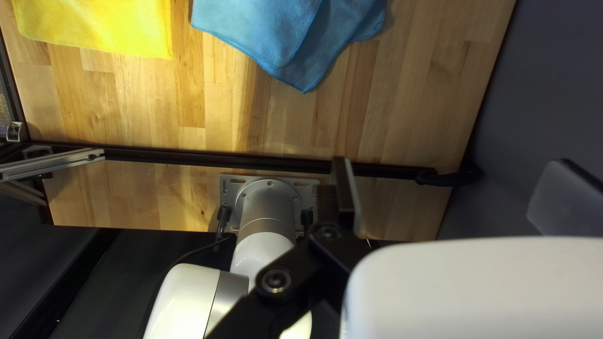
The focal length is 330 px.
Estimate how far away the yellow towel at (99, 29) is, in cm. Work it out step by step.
True size: about 21.2 cm
Edges: (18, 29), (171, 29)
Size in pixels = 171 - 18 = 153 px
Distance = focal length * true size / size in pixels = 330 * 21.2 / 153 = 45.7 cm
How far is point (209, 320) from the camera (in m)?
0.35
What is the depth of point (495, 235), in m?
0.53
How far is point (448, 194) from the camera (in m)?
0.66
